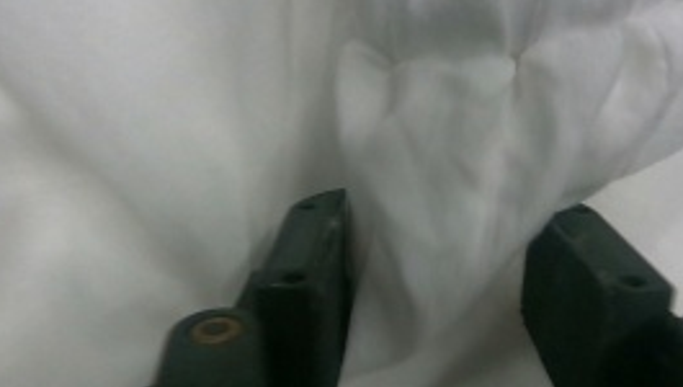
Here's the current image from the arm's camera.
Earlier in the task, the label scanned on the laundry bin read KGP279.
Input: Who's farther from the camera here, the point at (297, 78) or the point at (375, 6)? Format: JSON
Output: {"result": "point at (297, 78)"}
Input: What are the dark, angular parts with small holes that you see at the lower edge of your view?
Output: Your gripper's fingers
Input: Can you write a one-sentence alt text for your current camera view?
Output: Two dark gripper fingers are positioned around a fold of pale, wrinkled fabric.
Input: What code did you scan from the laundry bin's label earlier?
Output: The laundry bin's label read KGP279.
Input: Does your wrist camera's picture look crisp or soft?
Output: Soft and slightly blurry
